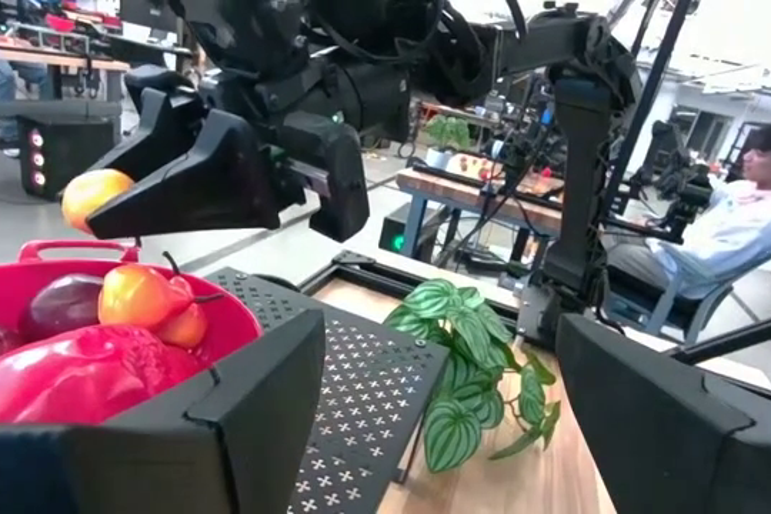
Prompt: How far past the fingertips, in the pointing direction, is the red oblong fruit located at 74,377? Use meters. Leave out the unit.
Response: 0.026

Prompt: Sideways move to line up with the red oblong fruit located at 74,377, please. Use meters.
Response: left: 0.114

